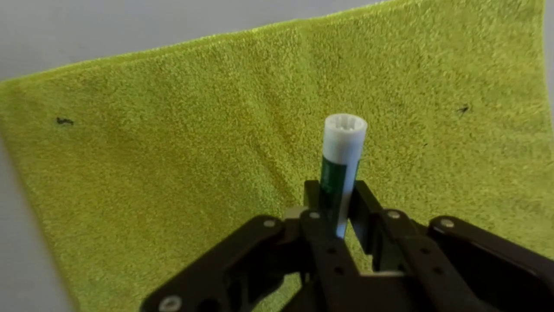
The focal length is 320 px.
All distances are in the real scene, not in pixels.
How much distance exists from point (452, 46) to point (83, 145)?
25.8 cm

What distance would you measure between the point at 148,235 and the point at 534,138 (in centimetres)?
27.8

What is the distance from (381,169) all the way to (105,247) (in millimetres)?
208

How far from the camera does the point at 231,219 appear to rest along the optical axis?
0.755 ft

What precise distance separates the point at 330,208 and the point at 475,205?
133 millimetres

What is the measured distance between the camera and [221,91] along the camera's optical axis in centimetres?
21.4

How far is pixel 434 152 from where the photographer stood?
22.1 centimetres

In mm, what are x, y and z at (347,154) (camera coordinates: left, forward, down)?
(-31, 144, -1)

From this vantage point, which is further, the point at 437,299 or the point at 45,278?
the point at 45,278

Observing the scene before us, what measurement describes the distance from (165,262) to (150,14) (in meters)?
0.174

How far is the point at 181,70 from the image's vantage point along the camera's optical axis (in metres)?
0.211

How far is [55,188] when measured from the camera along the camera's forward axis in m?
0.226

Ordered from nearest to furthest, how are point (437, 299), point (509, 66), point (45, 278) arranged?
point (437, 299), point (509, 66), point (45, 278)

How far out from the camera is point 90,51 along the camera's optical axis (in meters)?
0.212

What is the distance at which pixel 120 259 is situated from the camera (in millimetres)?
235

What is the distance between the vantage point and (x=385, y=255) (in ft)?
0.398

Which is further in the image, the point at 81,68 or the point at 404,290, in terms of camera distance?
the point at 81,68

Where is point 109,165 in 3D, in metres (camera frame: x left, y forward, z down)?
(0.118, 0.223, 0.006)

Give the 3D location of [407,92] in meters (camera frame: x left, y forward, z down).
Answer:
(-0.087, 0.214, -0.044)

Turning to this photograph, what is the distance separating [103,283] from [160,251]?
0.051 m

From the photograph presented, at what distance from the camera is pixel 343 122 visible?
14.8 cm

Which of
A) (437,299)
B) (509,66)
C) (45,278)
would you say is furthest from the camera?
(45,278)

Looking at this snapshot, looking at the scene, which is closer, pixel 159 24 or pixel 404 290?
pixel 404 290
